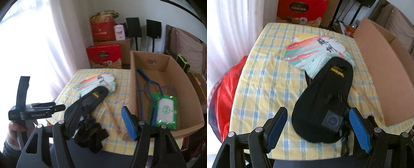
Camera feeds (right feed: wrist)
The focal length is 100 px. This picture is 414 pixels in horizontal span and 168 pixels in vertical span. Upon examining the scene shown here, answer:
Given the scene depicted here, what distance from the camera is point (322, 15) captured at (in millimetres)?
552

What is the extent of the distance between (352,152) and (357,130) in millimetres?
131

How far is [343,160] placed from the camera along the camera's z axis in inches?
6.39

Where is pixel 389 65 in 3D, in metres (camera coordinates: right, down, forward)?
(0.211, -0.048, 0.220)

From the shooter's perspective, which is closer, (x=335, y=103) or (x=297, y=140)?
(x=297, y=140)

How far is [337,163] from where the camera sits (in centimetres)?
15.8

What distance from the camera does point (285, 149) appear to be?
152 millimetres

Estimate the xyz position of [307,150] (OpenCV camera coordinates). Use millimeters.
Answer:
(-7, 117, 157)

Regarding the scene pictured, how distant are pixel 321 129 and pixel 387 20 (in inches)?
46.00

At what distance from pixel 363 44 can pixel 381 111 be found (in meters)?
0.245

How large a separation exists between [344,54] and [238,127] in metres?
0.328

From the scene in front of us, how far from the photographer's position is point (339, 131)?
0.178 m

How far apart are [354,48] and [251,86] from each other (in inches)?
13.99

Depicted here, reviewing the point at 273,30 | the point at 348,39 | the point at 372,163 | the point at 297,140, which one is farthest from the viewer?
the point at 348,39

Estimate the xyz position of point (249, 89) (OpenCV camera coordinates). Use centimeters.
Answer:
(-12.7, 1.1, 19.2)

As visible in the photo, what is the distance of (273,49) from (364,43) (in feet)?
1.013

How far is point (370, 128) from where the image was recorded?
0.073m

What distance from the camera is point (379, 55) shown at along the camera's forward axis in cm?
25.8

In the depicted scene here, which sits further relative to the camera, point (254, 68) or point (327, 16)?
point (327, 16)

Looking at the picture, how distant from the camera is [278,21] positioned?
1.858ft

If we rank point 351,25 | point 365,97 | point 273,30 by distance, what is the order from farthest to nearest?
point 351,25, point 273,30, point 365,97

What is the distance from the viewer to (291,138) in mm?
163
